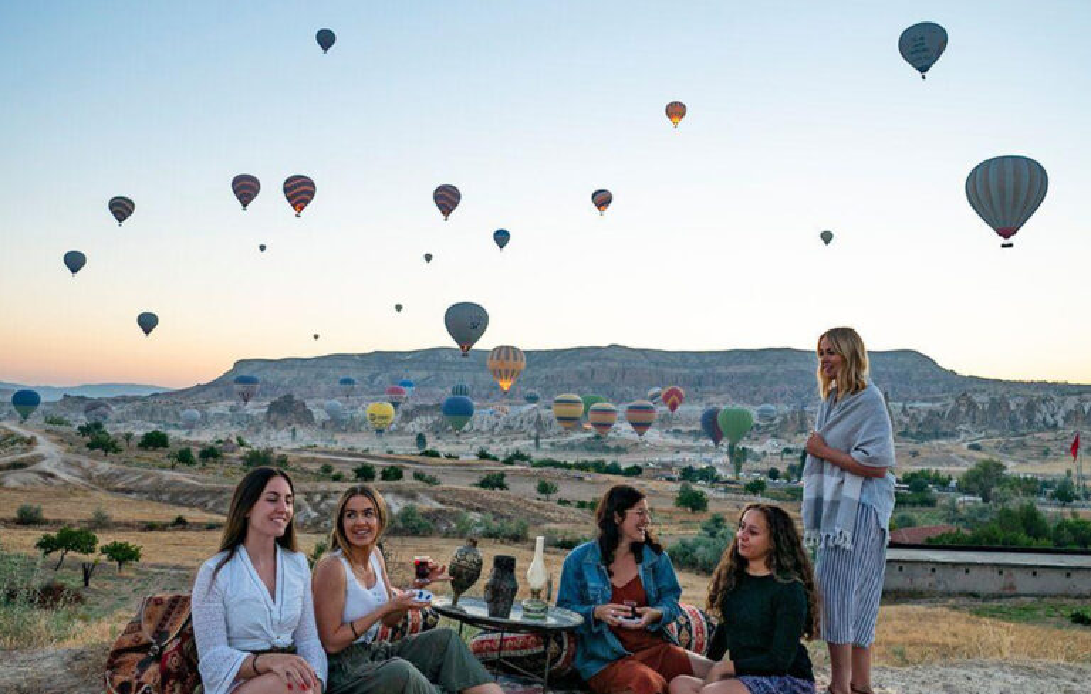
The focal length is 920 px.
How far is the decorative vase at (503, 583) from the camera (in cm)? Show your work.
Opposite edges: (509, 555), (493, 617)
Actual span ≈ 37.1 cm
Span in the image = √((509 − 493)² + (617 − 555)²) = 64 px
Depth = focal length × actual span / span in the image = 920 × 37.1 / 64 = 533.3 cm
